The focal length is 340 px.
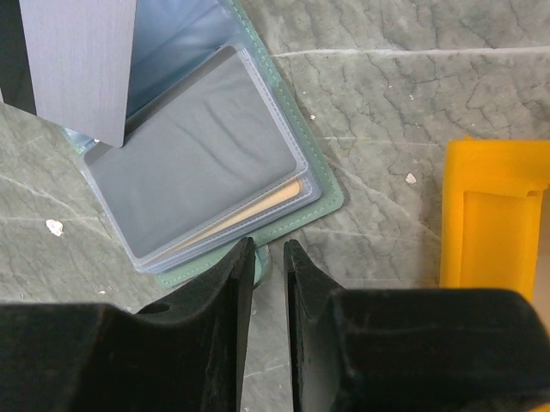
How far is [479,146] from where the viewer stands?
9.9 cm

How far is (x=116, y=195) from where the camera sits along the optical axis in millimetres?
147

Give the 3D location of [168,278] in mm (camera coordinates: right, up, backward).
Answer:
(-57, -38, -169)

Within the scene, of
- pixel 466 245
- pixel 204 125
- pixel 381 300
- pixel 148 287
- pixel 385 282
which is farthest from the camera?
pixel 148 287

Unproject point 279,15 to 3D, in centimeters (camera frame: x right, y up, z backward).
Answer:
(-0.1, 7.5, -13.4)

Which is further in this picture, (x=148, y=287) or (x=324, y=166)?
(x=148, y=287)

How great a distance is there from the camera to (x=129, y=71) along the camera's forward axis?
0.389ft

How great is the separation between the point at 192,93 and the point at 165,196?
4.4 centimetres

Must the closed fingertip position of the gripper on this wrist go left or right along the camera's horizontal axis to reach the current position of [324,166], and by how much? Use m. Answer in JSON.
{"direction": "right", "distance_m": 0.021}

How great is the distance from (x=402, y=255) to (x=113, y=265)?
0.146 meters

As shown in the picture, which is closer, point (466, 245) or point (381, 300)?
point (381, 300)

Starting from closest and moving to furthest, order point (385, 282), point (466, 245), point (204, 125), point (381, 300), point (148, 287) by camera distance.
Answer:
point (381, 300) < point (466, 245) < point (204, 125) < point (385, 282) < point (148, 287)

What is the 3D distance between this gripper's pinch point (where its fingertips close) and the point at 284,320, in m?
0.045

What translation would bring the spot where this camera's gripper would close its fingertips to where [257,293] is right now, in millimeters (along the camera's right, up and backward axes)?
(-9, -28, -17)

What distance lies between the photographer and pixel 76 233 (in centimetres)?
17.8

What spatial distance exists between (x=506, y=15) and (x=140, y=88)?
0.472 ft

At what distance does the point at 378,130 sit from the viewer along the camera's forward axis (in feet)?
0.450

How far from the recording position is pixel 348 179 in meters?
0.145

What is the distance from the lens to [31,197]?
0.178m

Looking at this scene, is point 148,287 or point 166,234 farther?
point 148,287

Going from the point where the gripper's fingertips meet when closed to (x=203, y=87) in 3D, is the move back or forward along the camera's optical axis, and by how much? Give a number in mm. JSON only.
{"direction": "back", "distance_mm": 19}

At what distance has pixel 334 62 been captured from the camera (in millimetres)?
134

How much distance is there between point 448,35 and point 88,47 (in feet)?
0.423

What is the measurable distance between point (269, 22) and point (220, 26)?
0.020 meters

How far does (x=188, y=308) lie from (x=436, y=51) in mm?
124

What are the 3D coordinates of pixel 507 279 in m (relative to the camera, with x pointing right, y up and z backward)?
(0.068, -0.023, -0.100)

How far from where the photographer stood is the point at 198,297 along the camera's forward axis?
84 mm
